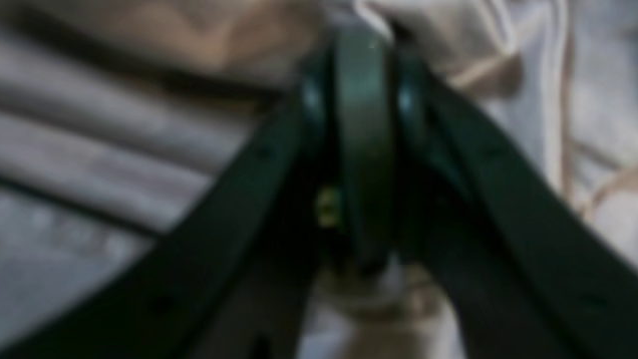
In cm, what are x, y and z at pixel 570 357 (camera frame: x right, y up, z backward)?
(2.5, -1.7, -5.4)

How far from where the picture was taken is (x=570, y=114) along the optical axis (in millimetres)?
107

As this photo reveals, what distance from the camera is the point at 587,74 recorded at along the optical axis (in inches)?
4.15

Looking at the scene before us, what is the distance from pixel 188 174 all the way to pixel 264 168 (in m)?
0.042

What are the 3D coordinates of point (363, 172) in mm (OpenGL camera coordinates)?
(8, 1, -93)

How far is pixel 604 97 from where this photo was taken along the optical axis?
0.345 feet

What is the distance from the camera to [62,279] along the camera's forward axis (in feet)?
0.421

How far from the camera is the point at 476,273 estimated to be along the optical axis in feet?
0.254

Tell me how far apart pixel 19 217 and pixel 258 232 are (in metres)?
0.079

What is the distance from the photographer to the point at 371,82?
3.57 inches

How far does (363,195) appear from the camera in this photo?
0.310 feet

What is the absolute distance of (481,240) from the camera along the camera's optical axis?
75 mm

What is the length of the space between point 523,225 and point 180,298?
41 millimetres

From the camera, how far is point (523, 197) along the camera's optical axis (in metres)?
0.072

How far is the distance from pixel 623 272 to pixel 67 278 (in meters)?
0.111

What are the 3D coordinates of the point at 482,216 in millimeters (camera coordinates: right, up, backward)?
(22, -5, -73)
